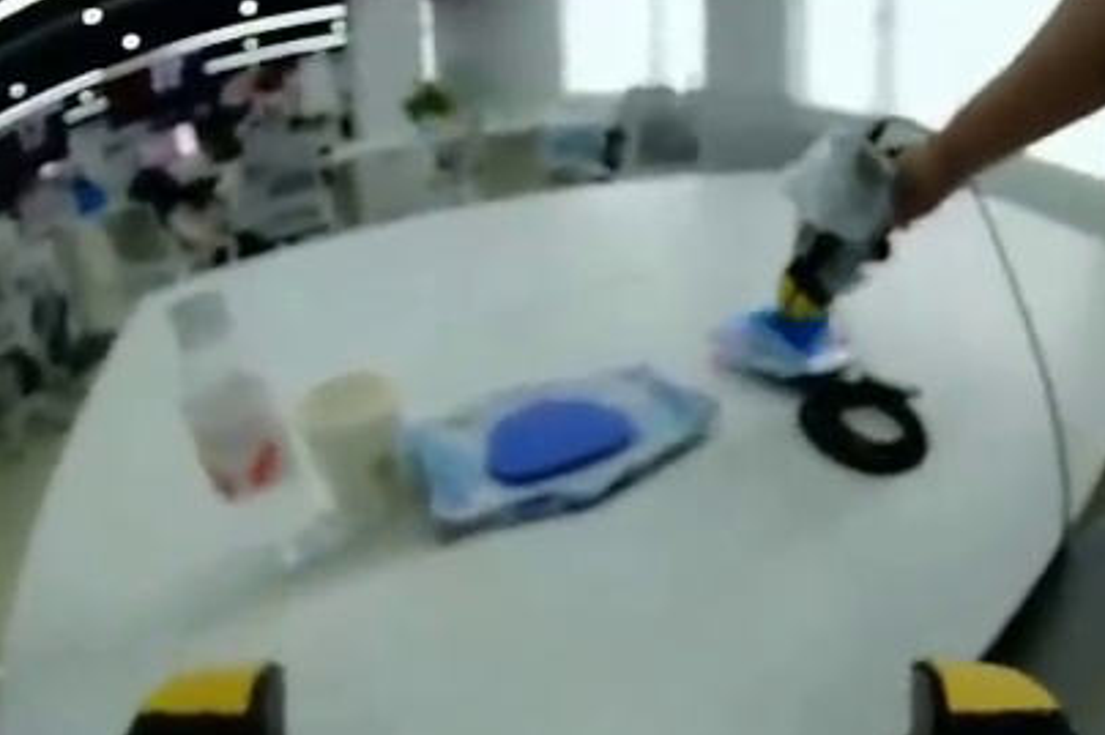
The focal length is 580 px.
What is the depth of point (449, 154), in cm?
291.8
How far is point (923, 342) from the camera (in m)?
0.561
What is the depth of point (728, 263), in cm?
78.3
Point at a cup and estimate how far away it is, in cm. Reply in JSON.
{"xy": [351, 416], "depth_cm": 31.8}
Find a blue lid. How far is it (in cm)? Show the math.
Location: (556, 435)
Endpoints: (486, 457), (625, 415)
Size in the image = √((625 - 486)² + (457 - 415)²) = 145 px
Real size ≈ 10.8 cm
Distance = focal length × real size / size in the image = 580 × 10.8 / 145 = 43.2 cm
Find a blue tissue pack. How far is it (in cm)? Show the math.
Location: (671, 416)
Endpoints: (418, 477), (714, 412)
Size in the image = √((714 - 418)² + (477 - 412)²) = 303 px
Real size ≈ 21.9 cm
Distance = focal length × real size / size in the image = 580 × 21.9 / 303 = 41.9 cm
